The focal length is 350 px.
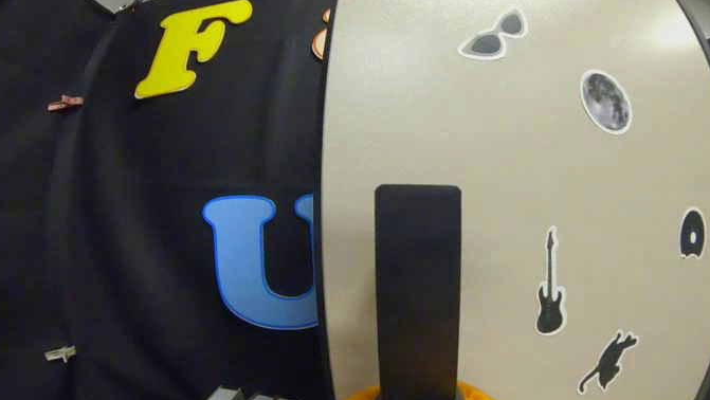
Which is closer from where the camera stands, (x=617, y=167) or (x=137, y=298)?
(x=617, y=167)

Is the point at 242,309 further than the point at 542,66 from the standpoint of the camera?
Yes

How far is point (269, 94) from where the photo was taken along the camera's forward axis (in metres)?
0.755

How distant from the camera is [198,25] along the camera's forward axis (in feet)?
2.643

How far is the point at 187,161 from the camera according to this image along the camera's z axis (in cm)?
75.1

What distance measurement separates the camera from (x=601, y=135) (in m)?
0.179

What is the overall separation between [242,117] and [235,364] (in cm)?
63.4

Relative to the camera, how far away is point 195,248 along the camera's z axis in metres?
0.722

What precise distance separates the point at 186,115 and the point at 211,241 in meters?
0.356

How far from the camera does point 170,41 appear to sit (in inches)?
31.71

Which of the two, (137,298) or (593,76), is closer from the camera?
(593,76)

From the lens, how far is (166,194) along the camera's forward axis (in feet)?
2.441

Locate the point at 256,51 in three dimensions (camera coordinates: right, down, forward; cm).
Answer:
(-26.1, -42.6, 77.4)

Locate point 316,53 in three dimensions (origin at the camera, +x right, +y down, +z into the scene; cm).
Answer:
(-10.6, -39.9, 76.0)

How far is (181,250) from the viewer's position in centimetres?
72.2

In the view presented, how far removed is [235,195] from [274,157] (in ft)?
0.412

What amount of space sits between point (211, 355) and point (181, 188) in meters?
0.438
